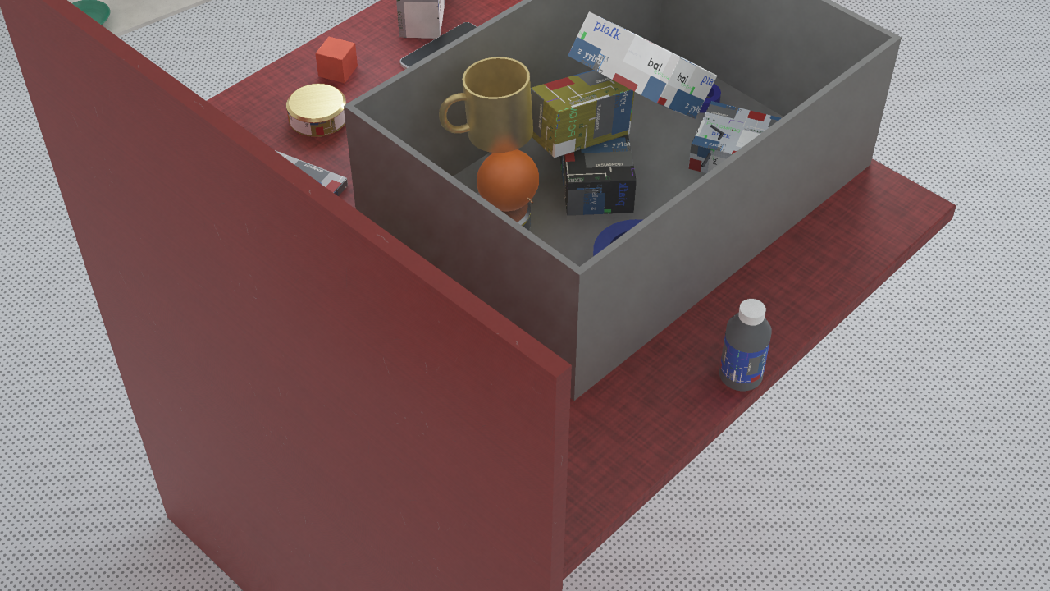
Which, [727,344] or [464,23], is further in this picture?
[464,23]

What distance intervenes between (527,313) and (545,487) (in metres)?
0.32

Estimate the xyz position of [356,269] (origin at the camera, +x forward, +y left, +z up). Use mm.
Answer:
(1432, 170, 26)

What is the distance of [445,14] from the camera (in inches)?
87.52

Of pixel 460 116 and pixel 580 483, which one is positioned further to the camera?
pixel 460 116

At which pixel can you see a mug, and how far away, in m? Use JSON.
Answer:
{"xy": [497, 114], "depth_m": 1.779}

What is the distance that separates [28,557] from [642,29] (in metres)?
1.42

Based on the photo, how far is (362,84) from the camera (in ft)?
6.91

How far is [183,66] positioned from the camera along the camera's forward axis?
3.46m

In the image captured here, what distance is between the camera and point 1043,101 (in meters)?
3.38

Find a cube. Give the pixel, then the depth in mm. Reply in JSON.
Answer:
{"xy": [336, 59], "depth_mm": 2078}

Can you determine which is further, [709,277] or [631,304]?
[709,277]

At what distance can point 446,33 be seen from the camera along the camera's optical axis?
217.7 centimetres

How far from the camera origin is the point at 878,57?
1.81 metres

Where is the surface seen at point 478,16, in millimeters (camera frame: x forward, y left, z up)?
(2220, 73, 438)

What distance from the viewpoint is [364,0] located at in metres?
3.64

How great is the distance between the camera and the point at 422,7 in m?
2.14

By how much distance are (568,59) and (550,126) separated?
0.655 ft

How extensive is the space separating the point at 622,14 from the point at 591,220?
34.4 cm
